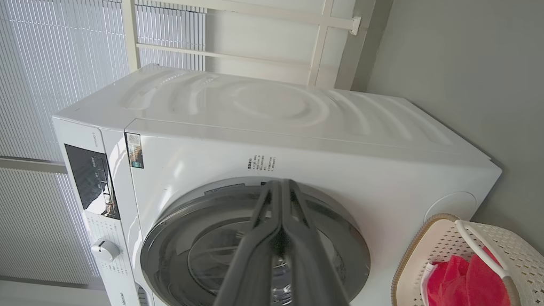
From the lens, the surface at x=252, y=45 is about 1.161 m away.
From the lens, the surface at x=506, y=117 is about 0.496 m away.
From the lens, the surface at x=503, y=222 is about 0.482 m away.
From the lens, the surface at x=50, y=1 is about 1.068 m away.
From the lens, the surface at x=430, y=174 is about 0.465 m away.
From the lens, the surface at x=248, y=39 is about 1.149 m away.
